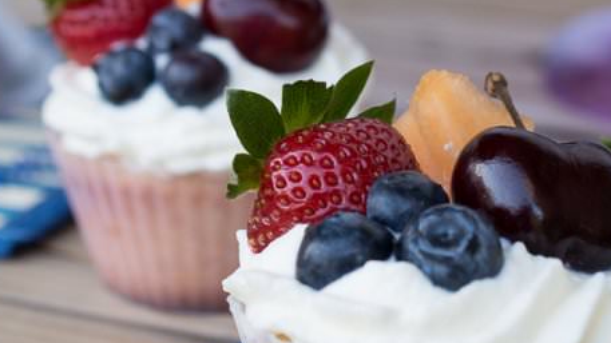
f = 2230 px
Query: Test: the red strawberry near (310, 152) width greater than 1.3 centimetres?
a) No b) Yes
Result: b) Yes
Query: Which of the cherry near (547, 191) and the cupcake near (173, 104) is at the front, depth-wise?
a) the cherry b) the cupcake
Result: a) the cherry
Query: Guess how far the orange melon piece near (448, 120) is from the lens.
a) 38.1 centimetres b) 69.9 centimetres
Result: a) 38.1 centimetres
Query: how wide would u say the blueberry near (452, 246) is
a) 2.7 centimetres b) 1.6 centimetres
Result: b) 1.6 centimetres
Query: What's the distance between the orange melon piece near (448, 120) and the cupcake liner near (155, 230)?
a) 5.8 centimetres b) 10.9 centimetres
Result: b) 10.9 centimetres
